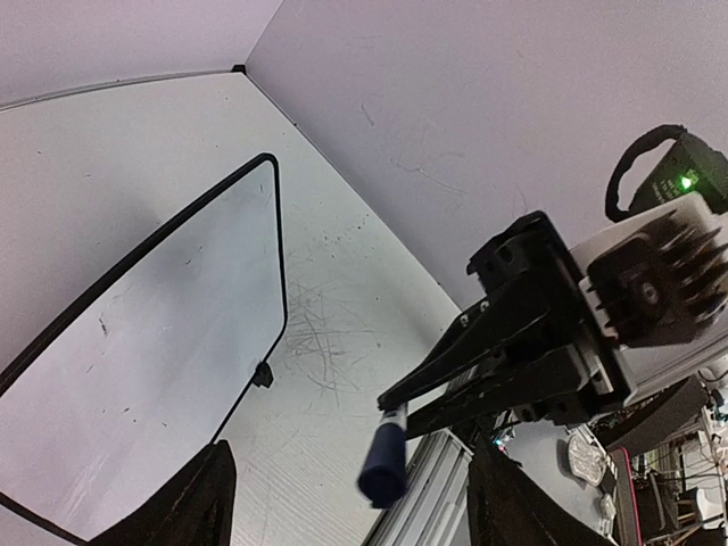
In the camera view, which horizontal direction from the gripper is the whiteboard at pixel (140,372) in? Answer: Left
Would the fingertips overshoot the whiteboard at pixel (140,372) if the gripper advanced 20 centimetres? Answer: Yes
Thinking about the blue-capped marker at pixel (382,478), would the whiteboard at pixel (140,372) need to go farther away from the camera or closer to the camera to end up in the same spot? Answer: Closer
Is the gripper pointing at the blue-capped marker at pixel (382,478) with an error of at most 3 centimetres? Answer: Yes
